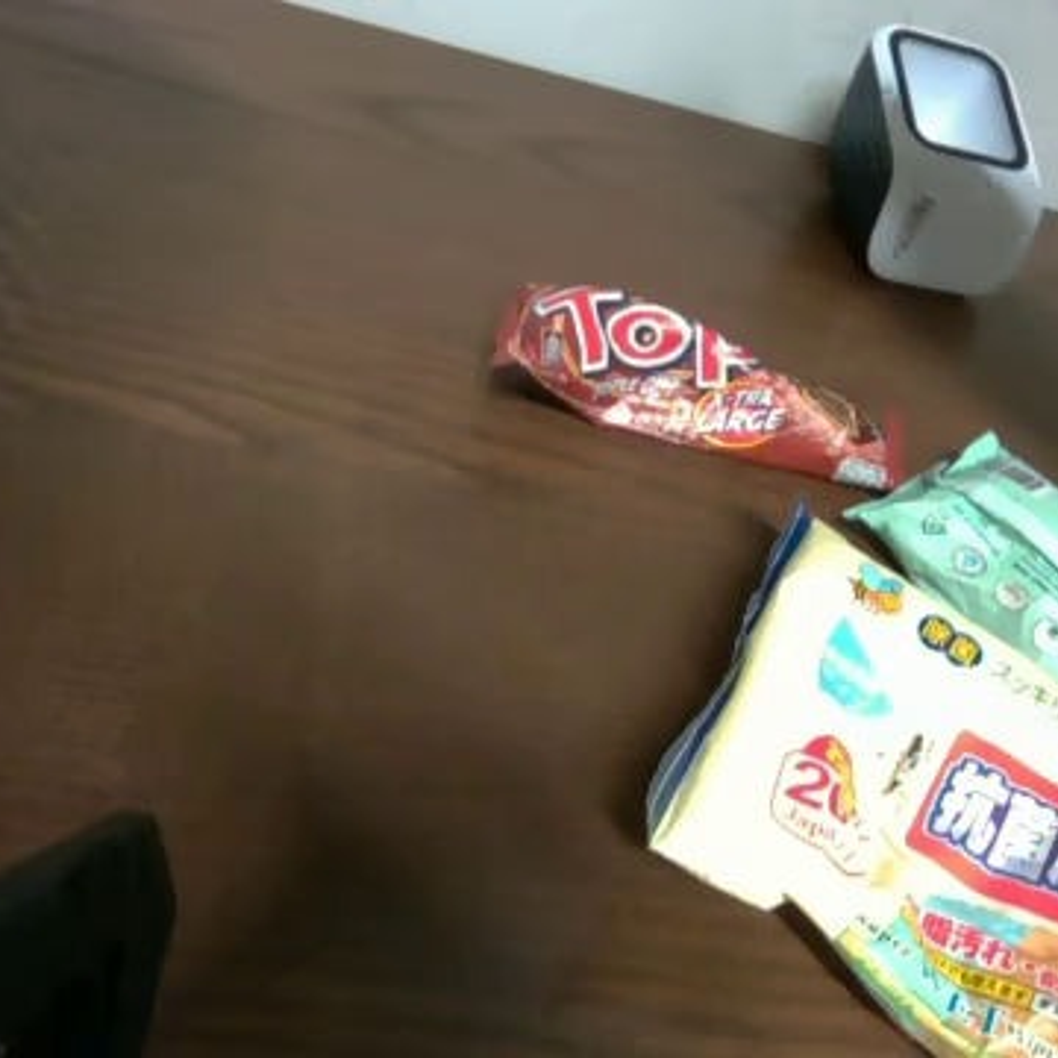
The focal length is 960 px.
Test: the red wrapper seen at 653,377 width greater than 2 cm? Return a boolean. True
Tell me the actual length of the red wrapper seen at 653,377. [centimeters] 16.0 cm
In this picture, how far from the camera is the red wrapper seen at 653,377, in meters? 0.334 m
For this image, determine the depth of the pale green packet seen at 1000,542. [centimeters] 32.4 cm
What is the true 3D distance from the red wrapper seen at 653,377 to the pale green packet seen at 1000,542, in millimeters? 131 mm
